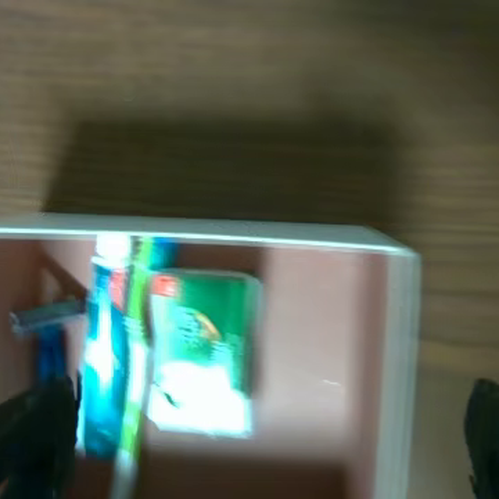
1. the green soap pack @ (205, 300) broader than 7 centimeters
no
